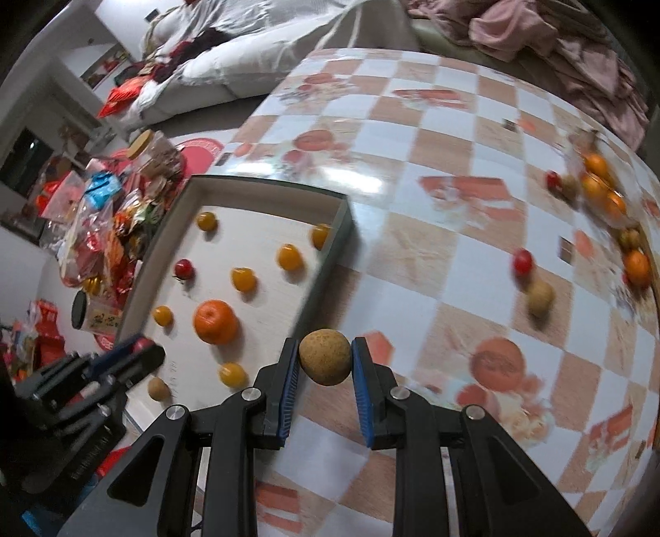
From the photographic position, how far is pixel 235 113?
127.9cm

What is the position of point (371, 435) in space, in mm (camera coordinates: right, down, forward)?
(13, 43, 61)

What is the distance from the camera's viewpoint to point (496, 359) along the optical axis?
6.16 inches

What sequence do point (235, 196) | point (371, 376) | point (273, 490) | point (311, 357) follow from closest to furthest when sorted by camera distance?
point (371, 376), point (311, 357), point (273, 490), point (235, 196)

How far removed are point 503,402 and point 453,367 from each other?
0.055 meters

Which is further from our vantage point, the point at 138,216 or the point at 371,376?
the point at 138,216

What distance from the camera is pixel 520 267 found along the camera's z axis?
15.9cm

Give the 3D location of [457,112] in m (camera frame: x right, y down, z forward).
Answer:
(0.168, -0.212, 0.234)

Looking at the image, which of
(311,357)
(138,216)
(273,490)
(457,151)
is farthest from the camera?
(138,216)

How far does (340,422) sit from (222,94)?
1.627 m

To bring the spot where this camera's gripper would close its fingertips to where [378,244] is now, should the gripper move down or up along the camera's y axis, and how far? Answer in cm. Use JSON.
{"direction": "up", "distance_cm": 6.8}

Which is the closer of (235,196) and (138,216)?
(235,196)

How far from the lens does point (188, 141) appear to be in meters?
0.728

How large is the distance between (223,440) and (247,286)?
173mm

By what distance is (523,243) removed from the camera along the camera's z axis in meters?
0.174

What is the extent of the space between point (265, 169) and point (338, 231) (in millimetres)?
149

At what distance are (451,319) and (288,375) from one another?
5.65 inches

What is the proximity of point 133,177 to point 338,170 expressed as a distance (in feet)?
2.698

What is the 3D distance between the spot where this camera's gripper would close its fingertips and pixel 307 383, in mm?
77

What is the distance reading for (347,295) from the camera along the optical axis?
20.5 cm

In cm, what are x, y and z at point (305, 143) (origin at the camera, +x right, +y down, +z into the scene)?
(-2.2, -16.5, 27.2)

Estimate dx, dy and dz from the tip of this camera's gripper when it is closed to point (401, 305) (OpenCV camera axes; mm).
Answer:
(59, -19, 62)

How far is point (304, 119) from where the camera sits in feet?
0.954

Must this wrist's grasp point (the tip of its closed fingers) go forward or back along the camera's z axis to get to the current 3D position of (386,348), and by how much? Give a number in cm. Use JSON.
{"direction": "forward", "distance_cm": 5.5}

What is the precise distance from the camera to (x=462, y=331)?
171 mm

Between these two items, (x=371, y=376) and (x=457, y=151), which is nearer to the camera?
(x=371, y=376)

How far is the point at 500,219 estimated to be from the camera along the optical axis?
7.32 inches
